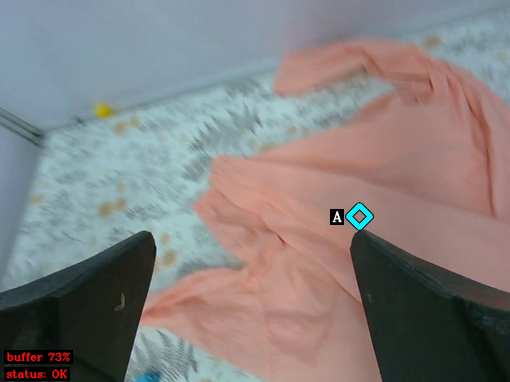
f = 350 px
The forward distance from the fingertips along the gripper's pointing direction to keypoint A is 19.2 centimetres.
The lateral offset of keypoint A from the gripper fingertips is 14.1 centimetres right.
